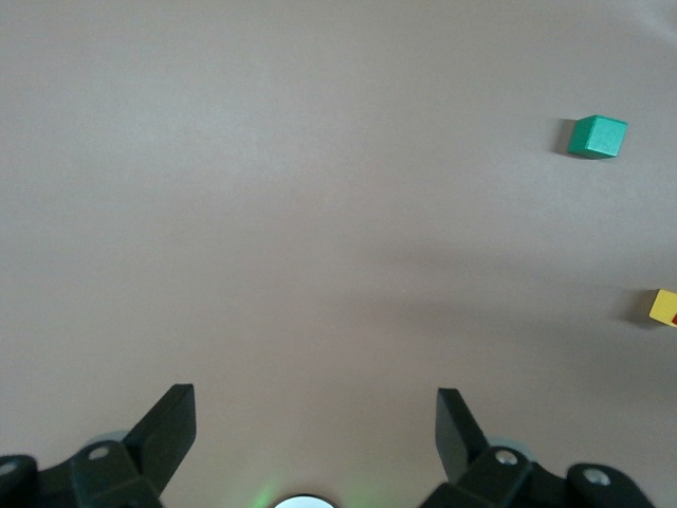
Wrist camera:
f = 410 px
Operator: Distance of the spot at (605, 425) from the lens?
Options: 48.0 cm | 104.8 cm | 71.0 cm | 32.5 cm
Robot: 71.0 cm
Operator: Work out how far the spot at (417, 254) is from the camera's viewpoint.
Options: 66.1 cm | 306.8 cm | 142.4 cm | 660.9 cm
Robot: 66.1 cm
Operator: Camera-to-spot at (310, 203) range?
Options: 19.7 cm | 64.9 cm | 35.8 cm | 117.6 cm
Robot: 64.9 cm
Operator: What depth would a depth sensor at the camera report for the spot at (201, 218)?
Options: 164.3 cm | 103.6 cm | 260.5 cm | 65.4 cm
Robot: 65.4 cm
